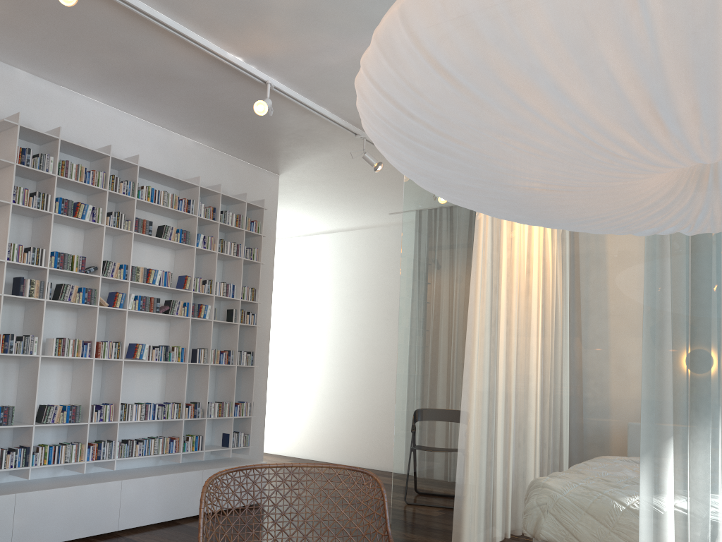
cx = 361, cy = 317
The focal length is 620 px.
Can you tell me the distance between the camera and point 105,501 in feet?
12.4

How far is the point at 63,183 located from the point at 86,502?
76.4 inches

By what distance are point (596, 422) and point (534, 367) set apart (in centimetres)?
33

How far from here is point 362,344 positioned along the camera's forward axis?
23.7 ft

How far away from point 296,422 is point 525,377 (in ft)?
17.6

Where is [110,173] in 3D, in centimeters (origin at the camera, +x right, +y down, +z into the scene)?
(-170, -98, 424)

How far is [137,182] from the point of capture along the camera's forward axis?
415cm

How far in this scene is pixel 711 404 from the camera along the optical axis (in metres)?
2.23

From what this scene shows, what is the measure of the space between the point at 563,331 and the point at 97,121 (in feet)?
11.0

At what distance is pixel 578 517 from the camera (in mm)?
2459

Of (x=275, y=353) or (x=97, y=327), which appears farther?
(x=275, y=353)

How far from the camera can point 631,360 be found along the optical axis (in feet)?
7.88

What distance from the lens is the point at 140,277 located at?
4.18 metres

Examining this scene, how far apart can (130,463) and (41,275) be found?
1.44 m

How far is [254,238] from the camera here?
514 centimetres

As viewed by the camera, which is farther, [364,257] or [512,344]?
[364,257]

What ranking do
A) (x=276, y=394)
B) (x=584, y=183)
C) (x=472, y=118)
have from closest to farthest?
(x=472, y=118) → (x=584, y=183) → (x=276, y=394)

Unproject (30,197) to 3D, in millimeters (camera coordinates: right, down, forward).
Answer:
(-1908, -692, 3601)

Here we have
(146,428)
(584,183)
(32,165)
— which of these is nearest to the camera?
(584,183)

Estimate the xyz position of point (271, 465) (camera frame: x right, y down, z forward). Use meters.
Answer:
(-0.32, 0.53, 2.24)

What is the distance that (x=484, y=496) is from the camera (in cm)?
270

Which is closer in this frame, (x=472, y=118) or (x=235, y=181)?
(x=472, y=118)

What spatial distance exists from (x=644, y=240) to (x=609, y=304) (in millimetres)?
278
